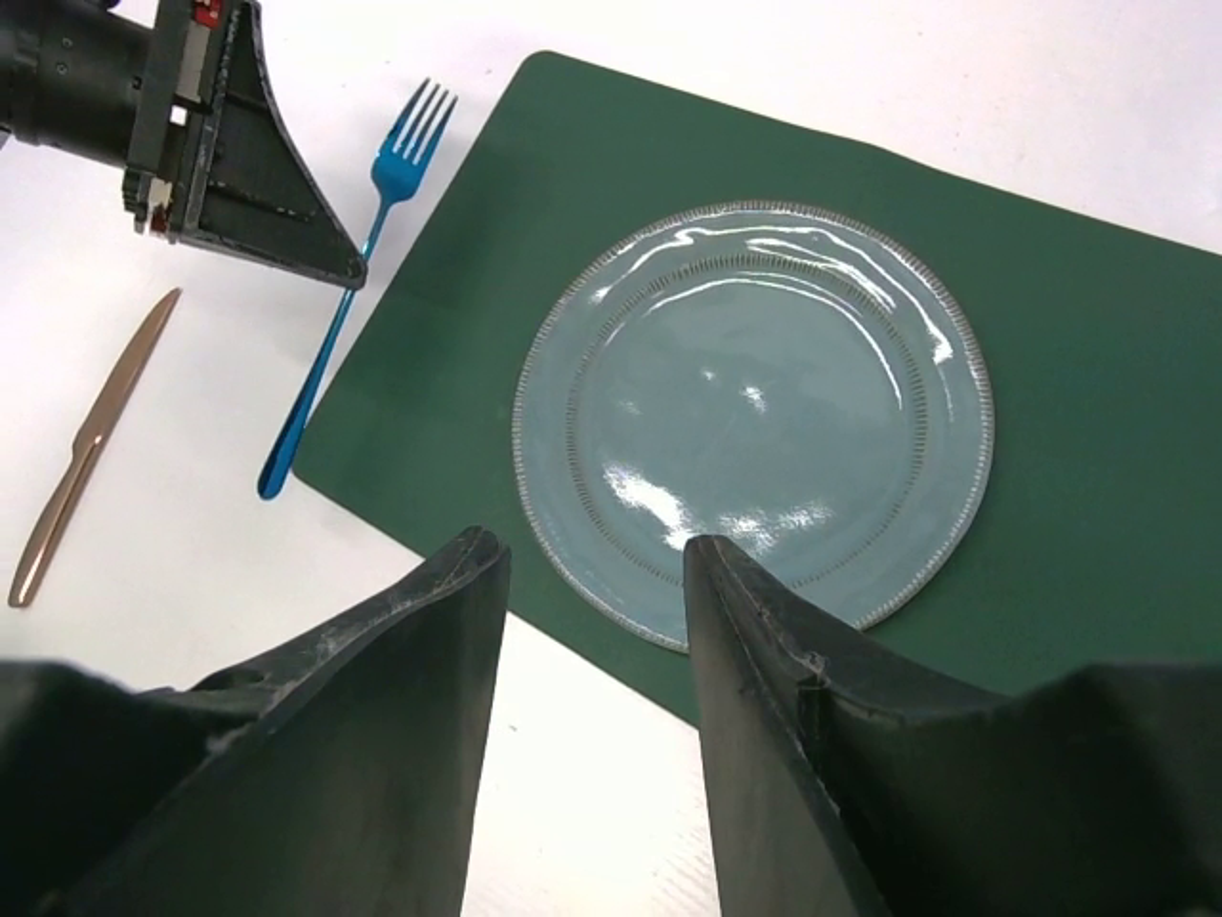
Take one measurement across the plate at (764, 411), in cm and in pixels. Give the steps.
True span ~ 22.1 cm
Opposite edges: (514, 452), (990, 391)
Span in pixels = sqrt((990 - 514)**2 + (452 - 391)**2) = 480 px
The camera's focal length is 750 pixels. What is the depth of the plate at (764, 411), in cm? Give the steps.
Distance = focal length * true span / span in pixels = 750 * 22.1 / 480 = 34.5 cm
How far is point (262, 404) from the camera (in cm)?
44.4
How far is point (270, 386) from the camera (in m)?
0.446
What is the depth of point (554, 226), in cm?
42.3
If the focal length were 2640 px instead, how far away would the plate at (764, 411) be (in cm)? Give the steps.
Distance = focal length * true span / span in pixels = 2640 * 22.1 / 480 = 121.6 cm
